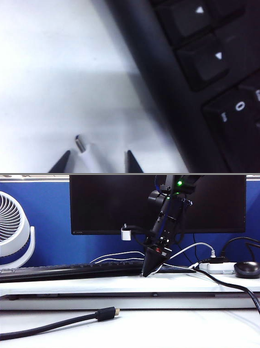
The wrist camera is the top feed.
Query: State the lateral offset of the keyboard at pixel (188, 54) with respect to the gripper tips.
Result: Right: 0.037 m
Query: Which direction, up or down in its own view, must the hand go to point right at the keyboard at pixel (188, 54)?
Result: Up
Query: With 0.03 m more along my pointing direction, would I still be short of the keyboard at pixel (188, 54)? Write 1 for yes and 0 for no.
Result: 0
